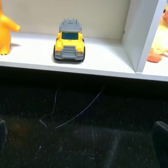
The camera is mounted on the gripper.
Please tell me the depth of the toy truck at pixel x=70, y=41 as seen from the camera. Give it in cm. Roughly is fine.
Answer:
29 cm
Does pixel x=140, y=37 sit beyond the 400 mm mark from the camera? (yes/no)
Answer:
No
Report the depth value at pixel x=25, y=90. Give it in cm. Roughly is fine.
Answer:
37 cm
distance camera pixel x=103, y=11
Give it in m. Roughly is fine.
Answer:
0.42 m
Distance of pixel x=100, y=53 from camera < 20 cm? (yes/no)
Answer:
No
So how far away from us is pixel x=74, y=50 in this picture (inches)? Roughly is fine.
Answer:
11 in
